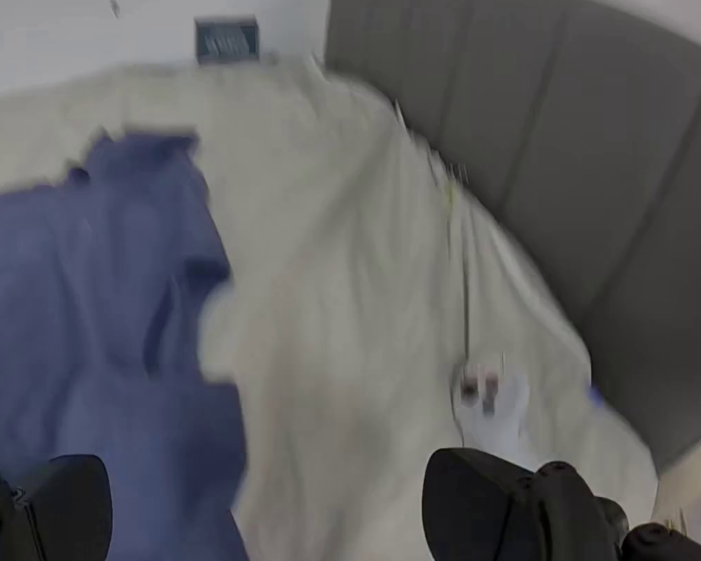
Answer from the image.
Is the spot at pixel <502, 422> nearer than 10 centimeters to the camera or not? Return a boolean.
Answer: false
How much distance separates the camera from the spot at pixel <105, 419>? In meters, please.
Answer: Close to 0.225 meters.
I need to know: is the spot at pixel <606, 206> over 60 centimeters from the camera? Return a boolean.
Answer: false
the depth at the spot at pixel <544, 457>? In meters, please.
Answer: It's 0.268 meters away.
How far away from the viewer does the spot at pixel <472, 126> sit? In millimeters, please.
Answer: About 431 millimeters.
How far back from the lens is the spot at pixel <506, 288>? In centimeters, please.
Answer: 37.0 centimeters.
